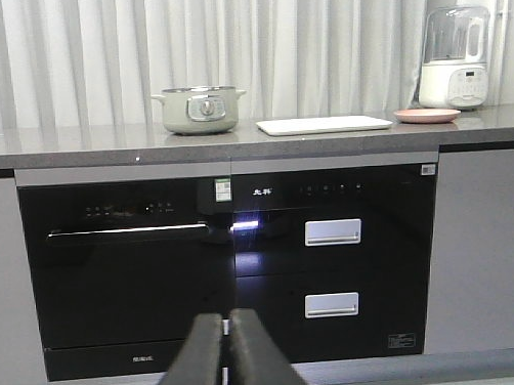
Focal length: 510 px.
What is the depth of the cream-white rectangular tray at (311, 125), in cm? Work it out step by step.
Actual size ~ 39.7 cm
Endpoints: (259, 129), (391, 121)
Size in pixels = sqrt((391 - 259)**2 + (129 - 121)**2) = 132 px
Distance = focal length * actual size / size in pixels = 510 * 39.7 / 132 = 153.4 cm
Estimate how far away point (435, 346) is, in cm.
161.2
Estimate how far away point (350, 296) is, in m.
1.543
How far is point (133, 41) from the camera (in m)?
1.883
